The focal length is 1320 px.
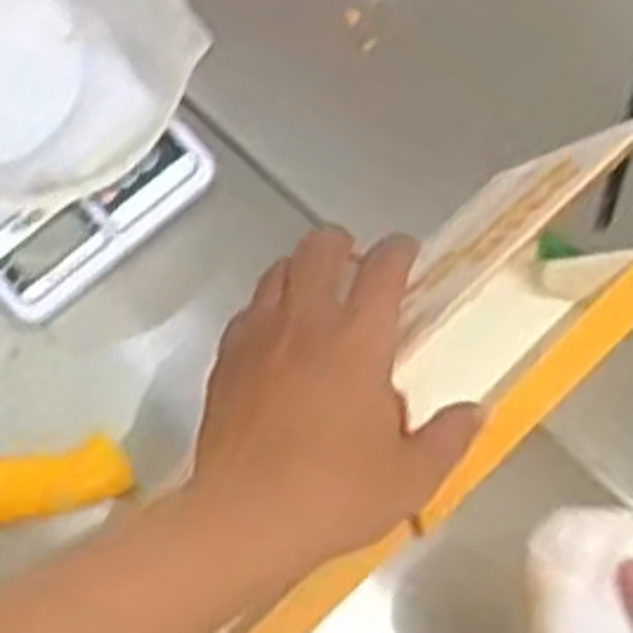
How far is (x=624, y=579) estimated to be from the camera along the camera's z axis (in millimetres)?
509

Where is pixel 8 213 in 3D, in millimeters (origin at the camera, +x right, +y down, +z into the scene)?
(-163, -55, 686)

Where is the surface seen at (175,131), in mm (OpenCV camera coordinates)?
(-77, -101, 714)

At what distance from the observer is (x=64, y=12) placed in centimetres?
71.3

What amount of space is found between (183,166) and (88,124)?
5.6cm

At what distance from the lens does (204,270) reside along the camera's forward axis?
720 mm

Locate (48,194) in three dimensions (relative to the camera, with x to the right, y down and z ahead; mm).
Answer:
(-143, -65, 691)

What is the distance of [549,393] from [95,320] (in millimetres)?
239

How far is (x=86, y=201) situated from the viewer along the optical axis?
69.5cm

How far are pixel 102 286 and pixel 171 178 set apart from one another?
7.0 cm

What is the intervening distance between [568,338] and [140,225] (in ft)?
0.754

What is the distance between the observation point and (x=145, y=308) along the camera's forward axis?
712 mm

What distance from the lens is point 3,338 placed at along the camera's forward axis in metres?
0.694

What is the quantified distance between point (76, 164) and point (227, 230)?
0.090 metres

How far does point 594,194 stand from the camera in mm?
724

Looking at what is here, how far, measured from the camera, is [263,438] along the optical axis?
43.4 cm

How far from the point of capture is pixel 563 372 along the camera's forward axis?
26.70 inches
